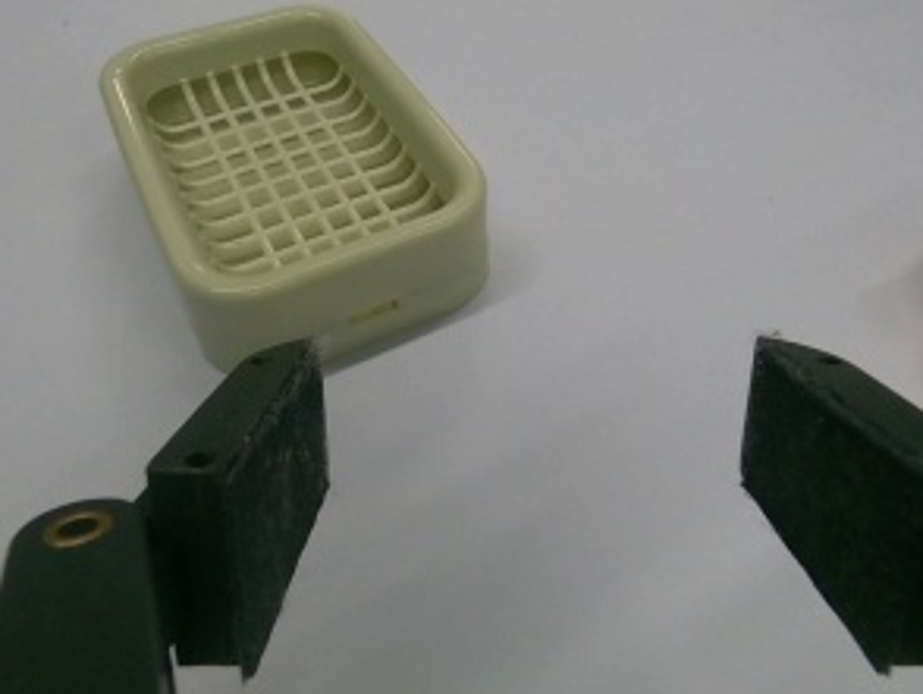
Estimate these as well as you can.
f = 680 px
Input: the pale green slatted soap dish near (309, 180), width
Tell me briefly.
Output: Roughly 83 millimeters.
